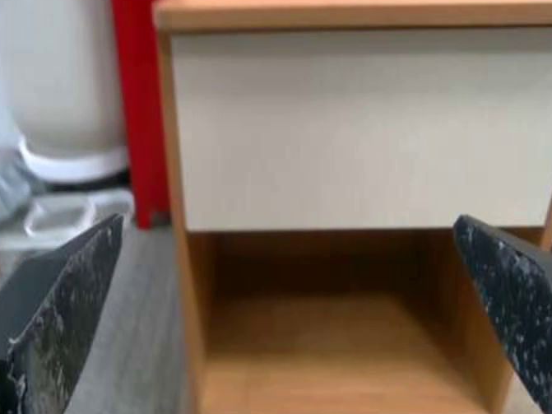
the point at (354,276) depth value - 72 cm
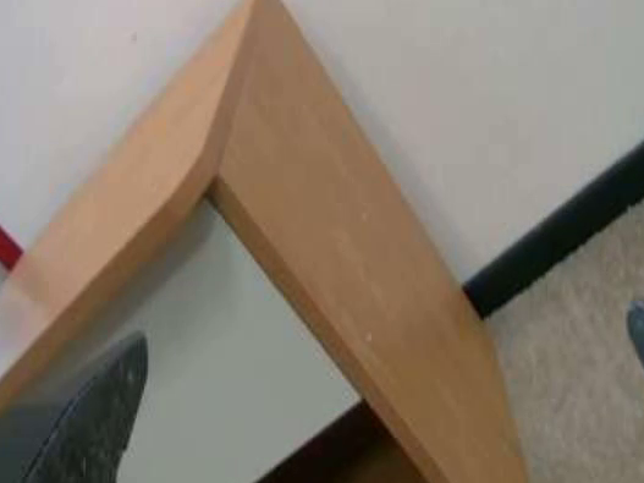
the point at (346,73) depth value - 67 cm
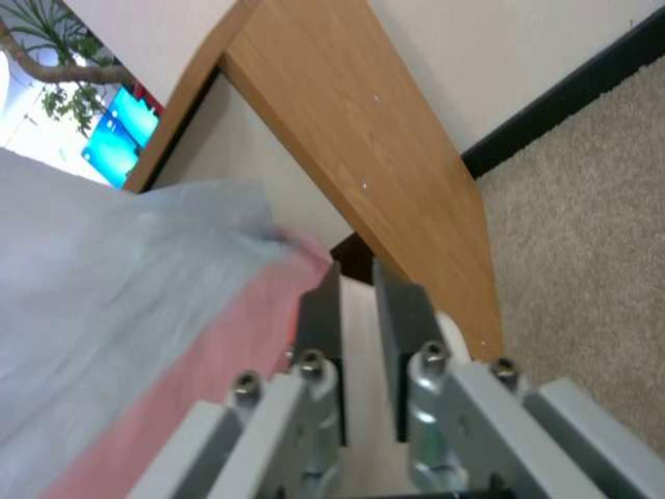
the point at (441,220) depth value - 44 cm
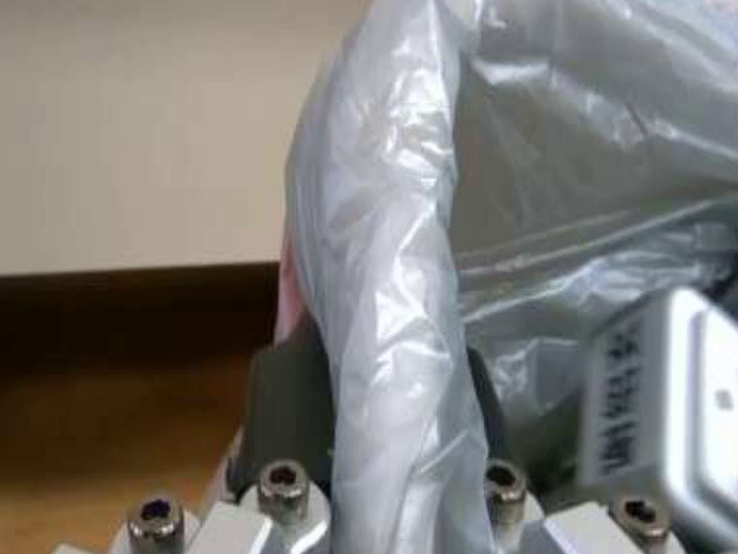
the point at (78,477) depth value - 50 cm
